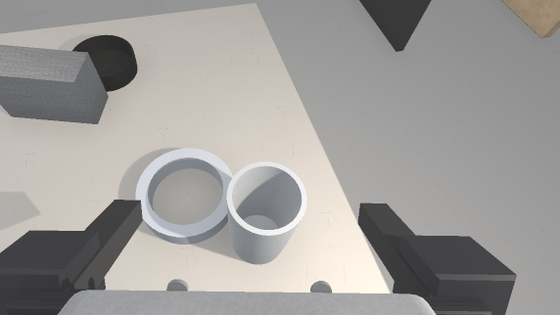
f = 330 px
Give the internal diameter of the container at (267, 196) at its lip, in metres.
0.054 m

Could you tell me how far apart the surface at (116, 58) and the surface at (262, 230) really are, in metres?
0.349 m

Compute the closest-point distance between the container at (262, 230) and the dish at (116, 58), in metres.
0.235 m

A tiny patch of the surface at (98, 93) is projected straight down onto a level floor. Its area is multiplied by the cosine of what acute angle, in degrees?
90°

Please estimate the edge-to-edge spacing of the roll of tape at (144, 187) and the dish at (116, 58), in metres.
0.135 m

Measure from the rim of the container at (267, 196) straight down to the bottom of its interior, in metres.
0.099 m

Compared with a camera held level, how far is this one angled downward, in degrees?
58°

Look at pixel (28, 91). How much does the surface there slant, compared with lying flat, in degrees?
90°

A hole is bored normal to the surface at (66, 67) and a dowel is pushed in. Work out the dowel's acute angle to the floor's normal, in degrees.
0°

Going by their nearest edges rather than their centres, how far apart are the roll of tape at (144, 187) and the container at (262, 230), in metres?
0.007 m

